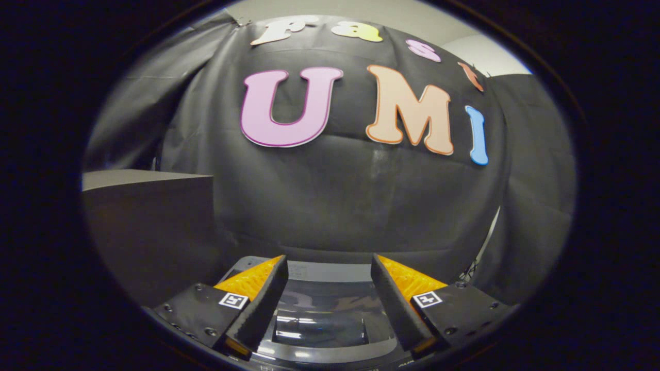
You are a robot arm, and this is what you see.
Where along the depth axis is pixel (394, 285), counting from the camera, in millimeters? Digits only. 88
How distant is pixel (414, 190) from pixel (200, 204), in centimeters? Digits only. 51.1
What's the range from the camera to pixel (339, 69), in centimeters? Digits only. 36.8
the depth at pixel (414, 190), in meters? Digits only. 0.451
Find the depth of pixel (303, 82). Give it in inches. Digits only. 14.9
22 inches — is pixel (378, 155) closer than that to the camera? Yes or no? Yes
